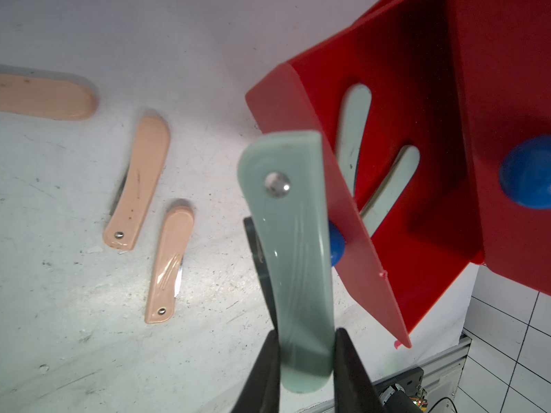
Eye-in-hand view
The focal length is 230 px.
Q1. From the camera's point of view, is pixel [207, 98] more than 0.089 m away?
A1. Yes

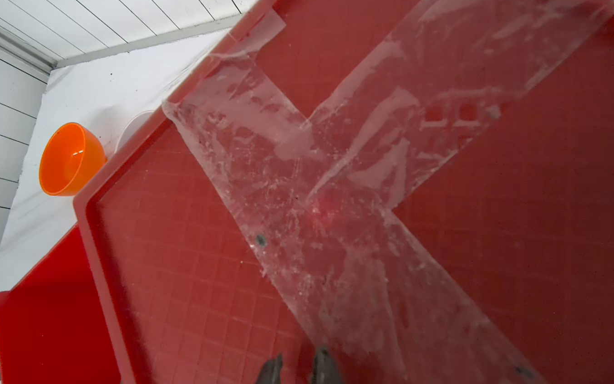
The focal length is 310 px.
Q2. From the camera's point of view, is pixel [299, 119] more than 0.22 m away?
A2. No

